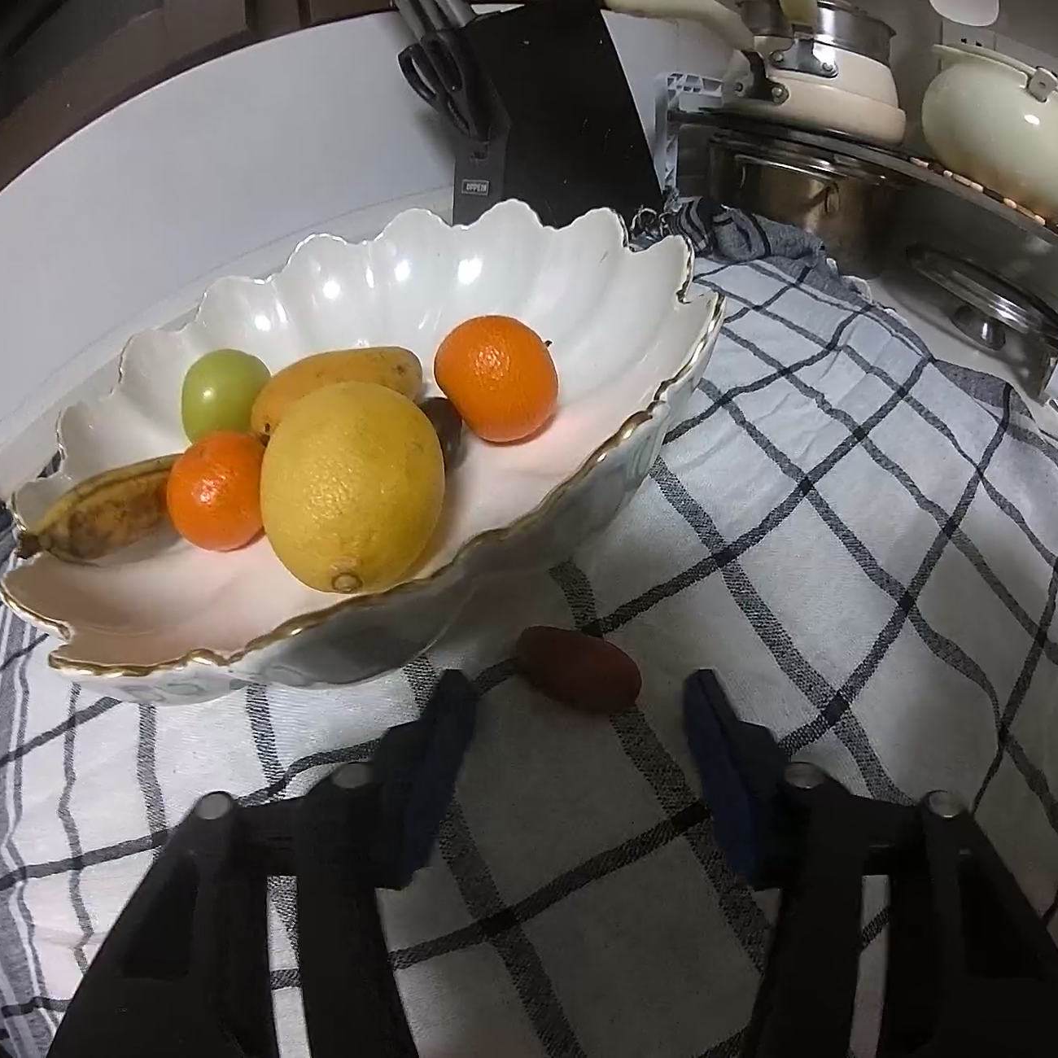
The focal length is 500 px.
the small dark red fruit at pixel (x=578, y=666) width: 1.9 centimeters.
distance camera to the lemon at pixel (x=351, y=483): 11.0 centimeters.
real length of the small dark red fruit at pixel (x=578, y=666): 3.4 centimeters.
more remote of the small dark red fruit at pixel (x=578, y=666) and the white scalloped bowl at pixel (x=500, y=269): The white scalloped bowl.
